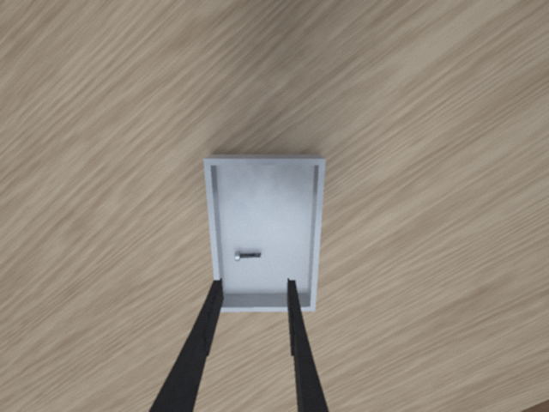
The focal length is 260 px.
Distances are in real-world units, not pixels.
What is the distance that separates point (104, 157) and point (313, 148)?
0.584ft

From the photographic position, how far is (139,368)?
299 mm

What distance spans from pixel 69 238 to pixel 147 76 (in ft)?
0.548

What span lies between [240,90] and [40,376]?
0.393m

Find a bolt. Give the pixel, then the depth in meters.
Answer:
(245,255), 0.241 meters

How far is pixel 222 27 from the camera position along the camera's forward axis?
7.41 inches

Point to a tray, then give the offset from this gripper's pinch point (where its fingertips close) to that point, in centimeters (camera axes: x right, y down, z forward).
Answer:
(266, 227), offset (0.3, -2.7, 9.4)

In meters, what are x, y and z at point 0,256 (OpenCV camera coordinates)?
(-0.264, 0.048, 0.248)

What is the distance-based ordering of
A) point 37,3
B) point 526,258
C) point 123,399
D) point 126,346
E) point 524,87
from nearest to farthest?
point 37,3, point 524,87, point 526,258, point 126,346, point 123,399

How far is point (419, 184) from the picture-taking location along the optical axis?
0.230m

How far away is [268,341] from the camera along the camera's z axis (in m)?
0.288

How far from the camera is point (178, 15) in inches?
7.30

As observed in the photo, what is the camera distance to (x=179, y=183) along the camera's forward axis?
22.6 cm

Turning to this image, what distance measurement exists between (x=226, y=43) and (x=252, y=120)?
2.27 inches

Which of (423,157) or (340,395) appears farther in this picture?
(340,395)

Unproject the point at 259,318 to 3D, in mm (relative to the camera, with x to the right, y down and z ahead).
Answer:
(-16, 121, 277)

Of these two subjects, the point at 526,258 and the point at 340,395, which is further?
the point at 340,395

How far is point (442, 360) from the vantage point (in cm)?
30.2

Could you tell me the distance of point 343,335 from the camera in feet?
0.940
